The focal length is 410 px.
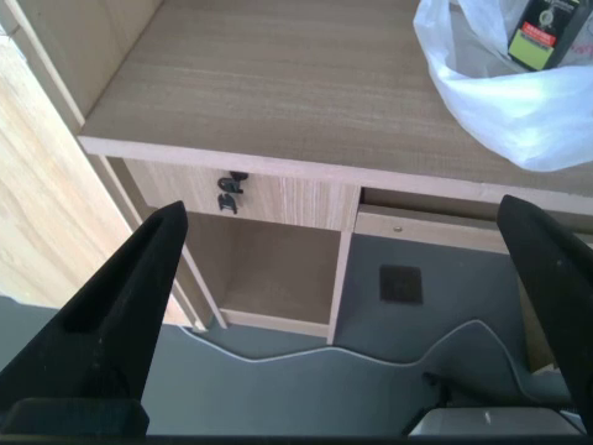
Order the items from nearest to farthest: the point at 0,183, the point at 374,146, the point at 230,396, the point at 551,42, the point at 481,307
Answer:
the point at 374,146, the point at 551,42, the point at 0,183, the point at 230,396, the point at 481,307

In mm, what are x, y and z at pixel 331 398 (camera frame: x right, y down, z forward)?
(86, 421, 961)

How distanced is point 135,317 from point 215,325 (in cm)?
101.9

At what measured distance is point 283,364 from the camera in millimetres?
1008

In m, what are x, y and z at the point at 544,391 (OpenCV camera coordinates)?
(0.593, 0.403, 0.951)

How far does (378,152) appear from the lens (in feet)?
1.429

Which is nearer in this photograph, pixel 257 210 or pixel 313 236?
pixel 257 210

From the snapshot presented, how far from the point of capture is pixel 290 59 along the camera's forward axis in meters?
0.525

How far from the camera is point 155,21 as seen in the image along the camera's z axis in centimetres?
57.3

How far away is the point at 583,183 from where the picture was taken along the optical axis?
415mm

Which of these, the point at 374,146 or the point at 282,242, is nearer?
the point at 374,146

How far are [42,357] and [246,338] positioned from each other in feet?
3.321

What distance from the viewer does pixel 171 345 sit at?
1.041 metres

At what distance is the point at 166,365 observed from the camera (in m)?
1.013

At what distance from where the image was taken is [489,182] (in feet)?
1.356

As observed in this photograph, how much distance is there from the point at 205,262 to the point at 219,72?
0.409m

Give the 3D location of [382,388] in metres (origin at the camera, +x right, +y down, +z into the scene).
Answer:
(0.209, 0.402, 0.969)

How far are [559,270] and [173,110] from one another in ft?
1.472

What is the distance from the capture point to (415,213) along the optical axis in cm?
51.9

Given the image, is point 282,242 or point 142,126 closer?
point 142,126

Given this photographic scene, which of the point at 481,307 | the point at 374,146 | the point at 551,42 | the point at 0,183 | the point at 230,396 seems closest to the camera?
the point at 374,146

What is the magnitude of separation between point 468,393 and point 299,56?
2.806ft

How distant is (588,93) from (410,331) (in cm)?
78.1
